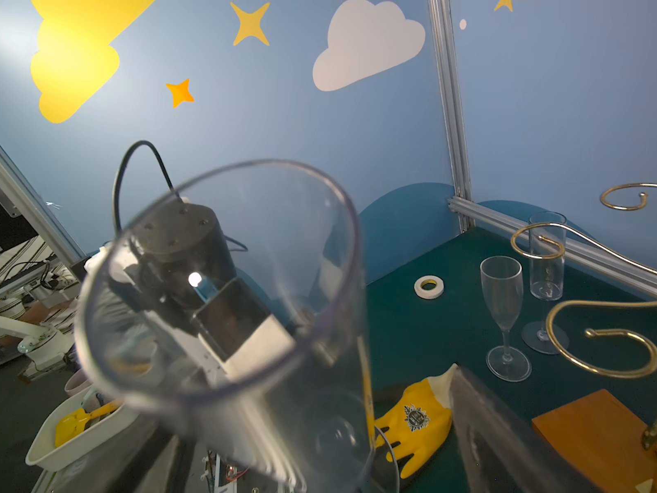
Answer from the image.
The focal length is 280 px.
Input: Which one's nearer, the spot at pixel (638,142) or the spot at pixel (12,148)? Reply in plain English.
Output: Between the spot at pixel (12,148) and the spot at pixel (638,142), the nearer to the camera turns out to be the spot at pixel (638,142).
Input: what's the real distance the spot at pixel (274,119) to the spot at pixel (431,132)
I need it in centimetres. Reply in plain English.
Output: The estimated distance from the spot at pixel (431,132) to the spot at pixel (274,119) is 44.5cm.
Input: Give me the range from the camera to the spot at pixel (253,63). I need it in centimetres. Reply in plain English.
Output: From the lens, the spot at pixel (253,63) is about 60.5cm away.
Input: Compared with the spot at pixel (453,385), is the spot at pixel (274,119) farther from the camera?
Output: yes
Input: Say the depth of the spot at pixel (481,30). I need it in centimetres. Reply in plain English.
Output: In this image, the depth of the spot at pixel (481,30) is roughly 61.0cm.
